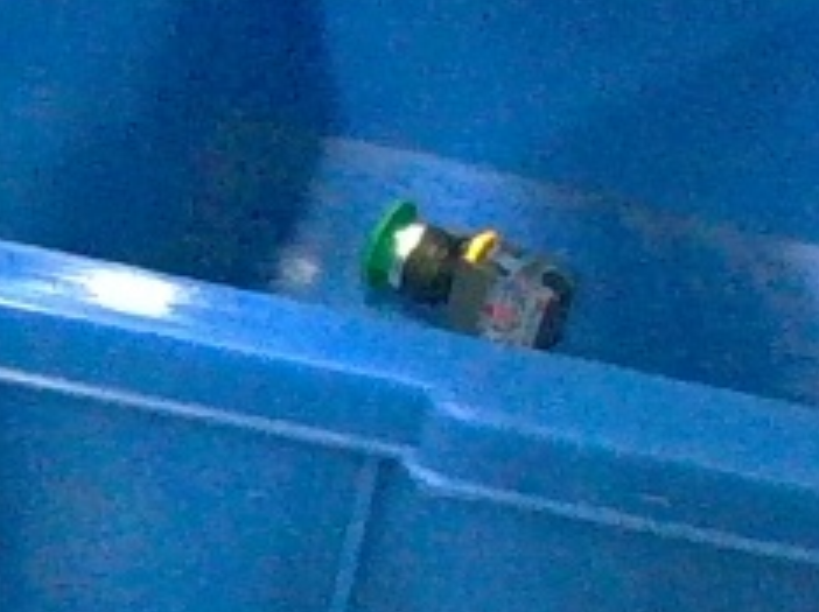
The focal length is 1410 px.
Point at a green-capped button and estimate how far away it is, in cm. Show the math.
Pixel: (463, 274)
Edges: (369, 246), (565, 311)
Apparent size = sqrt((565 - 369)**2 + (311 - 246)**2) = 206 px
True size ~ 8.1 cm
Depth = focal length * true size / apparent size = 1410 * 8.1 / 206 = 55.4 cm
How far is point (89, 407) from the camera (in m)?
0.220
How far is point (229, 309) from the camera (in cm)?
21.2
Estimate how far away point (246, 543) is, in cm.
23.5
